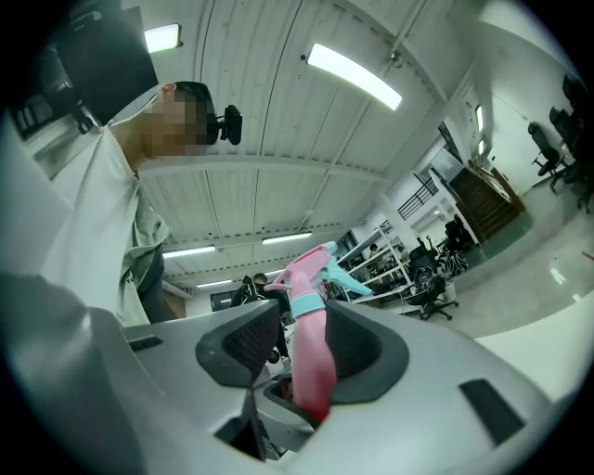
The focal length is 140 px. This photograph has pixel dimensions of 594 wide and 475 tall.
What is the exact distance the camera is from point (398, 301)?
2.646 meters

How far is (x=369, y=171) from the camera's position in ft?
8.366

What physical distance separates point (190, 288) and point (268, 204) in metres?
4.177

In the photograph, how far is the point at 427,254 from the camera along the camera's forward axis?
185.9 cm

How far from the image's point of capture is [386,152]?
2.221 m

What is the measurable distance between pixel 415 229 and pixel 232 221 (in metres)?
5.465

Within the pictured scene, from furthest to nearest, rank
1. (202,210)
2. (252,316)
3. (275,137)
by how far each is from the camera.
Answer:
(202,210) → (275,137) → (252,316)

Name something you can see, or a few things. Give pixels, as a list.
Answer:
- collar (305, 301)

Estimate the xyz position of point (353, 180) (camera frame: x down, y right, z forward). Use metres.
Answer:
(-1.059, 1.057, 2.608)

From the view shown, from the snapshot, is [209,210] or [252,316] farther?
[209,210]

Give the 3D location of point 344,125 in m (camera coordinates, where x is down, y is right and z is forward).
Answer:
(-1.490, 0.617, 1.616)

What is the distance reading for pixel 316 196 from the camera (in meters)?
2.668

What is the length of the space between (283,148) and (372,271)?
3205mm

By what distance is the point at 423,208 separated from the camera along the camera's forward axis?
367.5 cm

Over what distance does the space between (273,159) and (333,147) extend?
3.042 feet

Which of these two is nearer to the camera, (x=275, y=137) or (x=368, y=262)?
(x=275, y=137)

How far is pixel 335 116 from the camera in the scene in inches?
58.04

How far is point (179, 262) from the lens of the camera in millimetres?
2882
